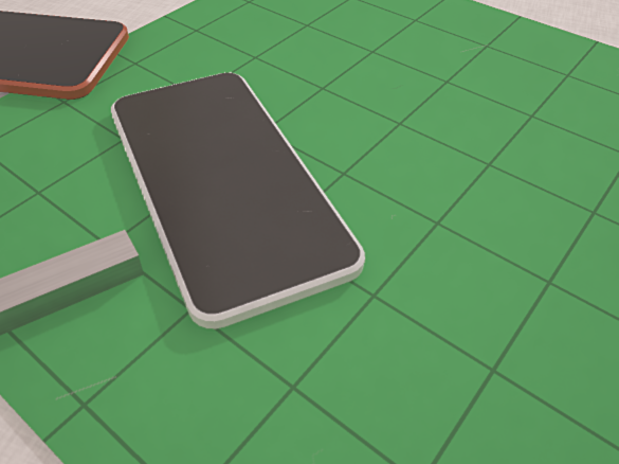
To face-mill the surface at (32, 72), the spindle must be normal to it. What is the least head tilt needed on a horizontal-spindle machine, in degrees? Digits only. 90
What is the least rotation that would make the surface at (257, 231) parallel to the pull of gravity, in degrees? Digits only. 90
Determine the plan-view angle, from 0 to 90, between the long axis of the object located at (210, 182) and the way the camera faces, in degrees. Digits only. 28
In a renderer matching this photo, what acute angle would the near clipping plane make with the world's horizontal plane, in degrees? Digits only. 42
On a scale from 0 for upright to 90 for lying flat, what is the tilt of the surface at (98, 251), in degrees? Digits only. 90
